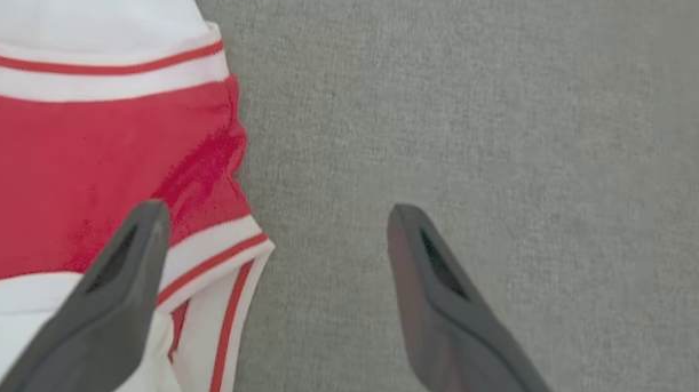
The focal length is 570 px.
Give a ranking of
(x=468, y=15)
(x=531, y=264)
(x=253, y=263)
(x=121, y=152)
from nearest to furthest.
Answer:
(x=121, y=152), (x=253, y=263), (x=531, y=264), (x=468, y=15)

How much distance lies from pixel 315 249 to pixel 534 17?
157 mm

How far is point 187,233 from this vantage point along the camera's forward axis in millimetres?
183

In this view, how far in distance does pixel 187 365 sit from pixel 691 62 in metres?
0.275

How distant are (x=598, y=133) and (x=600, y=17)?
64mm

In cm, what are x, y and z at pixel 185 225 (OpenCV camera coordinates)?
(-5.4, 1.0, 18.3)

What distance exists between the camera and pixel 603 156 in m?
0.261

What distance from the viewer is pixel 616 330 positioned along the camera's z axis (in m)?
0.240

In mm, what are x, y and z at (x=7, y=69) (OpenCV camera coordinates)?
(-116, -43, 177)

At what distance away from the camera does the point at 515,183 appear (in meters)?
0.244

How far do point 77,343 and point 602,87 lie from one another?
259mm

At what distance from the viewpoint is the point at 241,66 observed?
22.5 cm

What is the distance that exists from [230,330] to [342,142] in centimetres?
8.4

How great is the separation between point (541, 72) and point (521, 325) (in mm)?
113

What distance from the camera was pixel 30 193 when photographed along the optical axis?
0.177 metres

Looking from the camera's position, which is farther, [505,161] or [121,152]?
[505,161]

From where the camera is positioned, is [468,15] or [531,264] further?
[468,15]

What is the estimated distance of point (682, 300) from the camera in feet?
0.827

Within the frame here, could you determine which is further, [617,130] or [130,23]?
[617,130]

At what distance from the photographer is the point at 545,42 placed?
0.269m

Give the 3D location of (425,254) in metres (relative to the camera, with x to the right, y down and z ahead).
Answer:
(0.012, 0.009, 0.096)

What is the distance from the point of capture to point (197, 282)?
183 mm

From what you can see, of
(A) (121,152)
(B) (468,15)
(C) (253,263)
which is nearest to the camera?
(A) (121,152)
